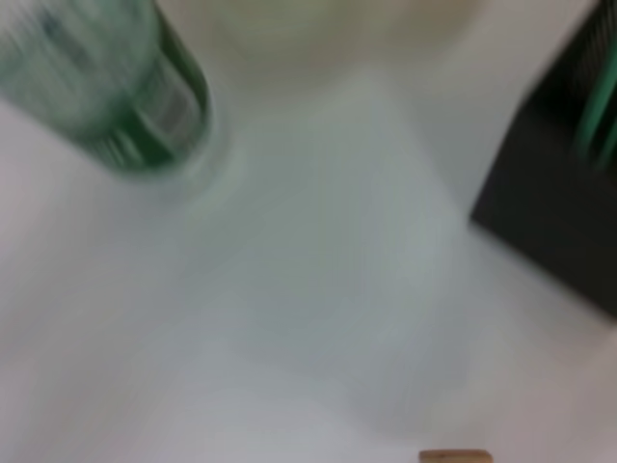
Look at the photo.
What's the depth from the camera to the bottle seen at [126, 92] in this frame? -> 18.8 centimeters
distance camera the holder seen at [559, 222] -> 18.2 centimeters
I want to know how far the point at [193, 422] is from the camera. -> 24.5 centimeters
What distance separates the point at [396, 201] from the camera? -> 24.7 centimeters
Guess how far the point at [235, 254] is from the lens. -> 25.4 centimeters
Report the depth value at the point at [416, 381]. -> 23.5 centimeters
